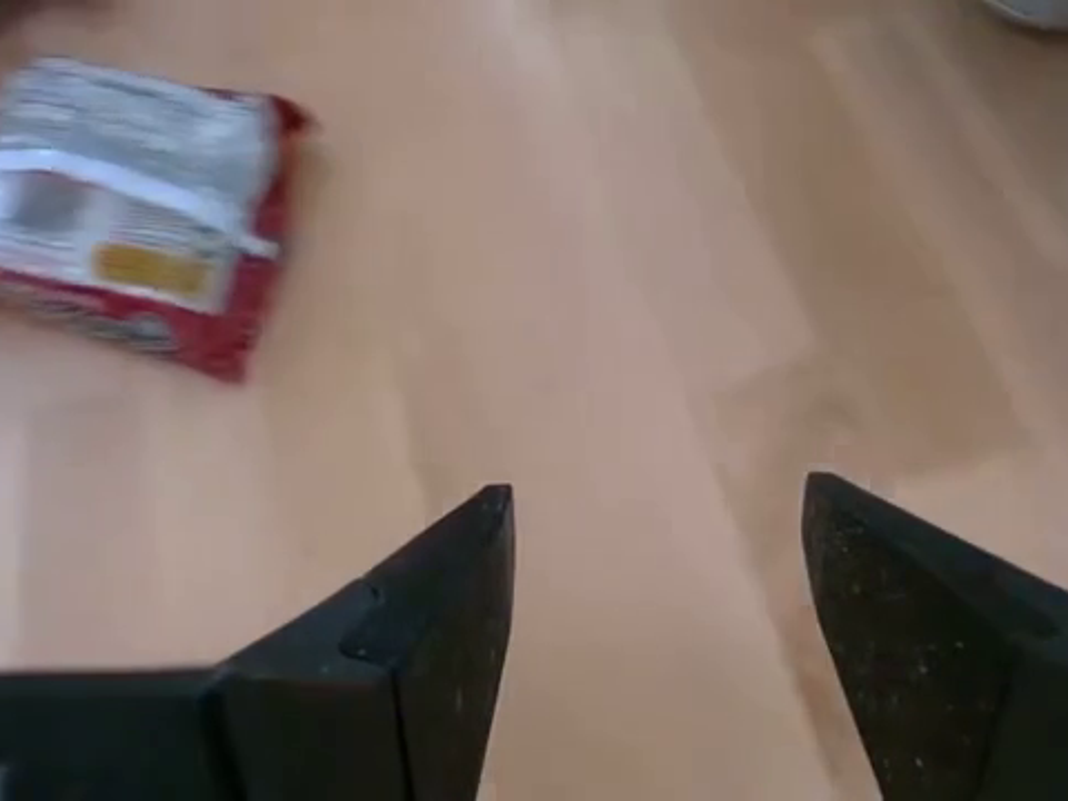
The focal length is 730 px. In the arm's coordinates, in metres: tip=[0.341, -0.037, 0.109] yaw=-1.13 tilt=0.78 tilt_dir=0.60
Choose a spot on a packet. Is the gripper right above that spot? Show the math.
Packet: pixel (96, 212)
Going straight down, the gripper lands at: (681, 621)
Gap right in the picture ≈ -0.195 m
Gap up in the picture ≈ 0.134 m
Picture right, in the arm's axes = (cos(yaw), sin(yaw)) = (cos(-1.13), sin(-1.13)) = (0.427, -0.904)
Picture up, in the arm's axes = (-sin(yaw), cos(yaw)) = (0.904, 0.427)
Move = gap right * picture right + gap up * picture up = -0.195 * (0.427, -0.904) + 0.134 * (0.904, 0.427) = (0.038, 0.233) m
Goal = tip + move = (0.341, -0.037) + (0.038, 0.233) = (0.379, 0.196) m
Distance to move = sqrt(0.038^2 + 0.233^2) = 0.236 m
Lined up (within 0.02 m)? 0.236 >= 0.02, so no
